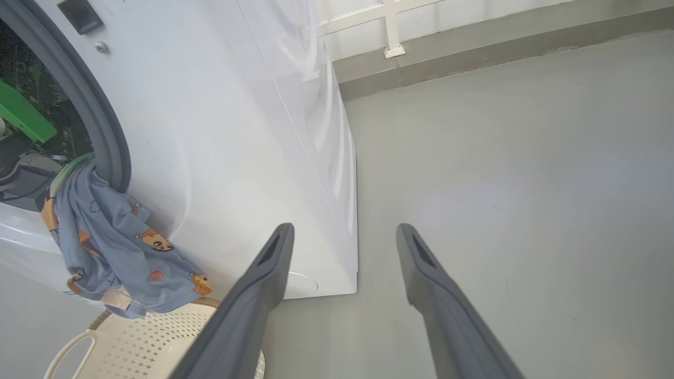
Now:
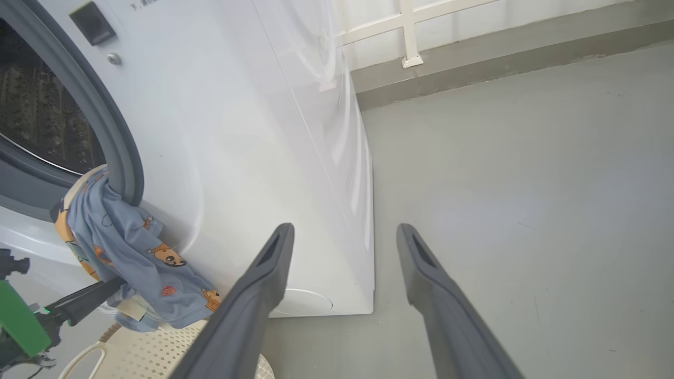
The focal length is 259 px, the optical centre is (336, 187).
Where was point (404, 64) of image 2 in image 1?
[386, 54]
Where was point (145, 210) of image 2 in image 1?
[132, 196]
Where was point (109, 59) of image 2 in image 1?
[97, 47]
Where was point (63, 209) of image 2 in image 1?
[49, 197]
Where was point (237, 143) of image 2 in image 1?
[223, 129]
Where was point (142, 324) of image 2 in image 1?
[130, 312]
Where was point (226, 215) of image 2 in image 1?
[213, 198]
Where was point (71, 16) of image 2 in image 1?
[59, 5]
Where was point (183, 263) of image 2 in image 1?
[170, 248]
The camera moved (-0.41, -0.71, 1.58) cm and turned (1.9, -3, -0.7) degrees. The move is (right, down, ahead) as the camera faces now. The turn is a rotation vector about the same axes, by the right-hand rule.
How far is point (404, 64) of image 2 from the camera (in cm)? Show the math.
Same point in image 1: (386, 54)
Lens distortion: small
With the camera's turn undone = (386, 54) rotated by (-1.9, 3, 0.7) degrees = (401, 64)
Disparity in x = 401 - 404 = -3 px, too small to triangulate
Depth ≈ 79.0 cm
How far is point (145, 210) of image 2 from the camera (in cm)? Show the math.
Same point in image 1: (132, 196)
Lens distortion: small
With the camera's turn undone = (132, 196) rotated by (-1.9, 3, 0.7) degrees = (153, 202)
Disparity in x = 153 - 145 = 8 px, too small to triangulate
Depth ≈ 27.2 cm
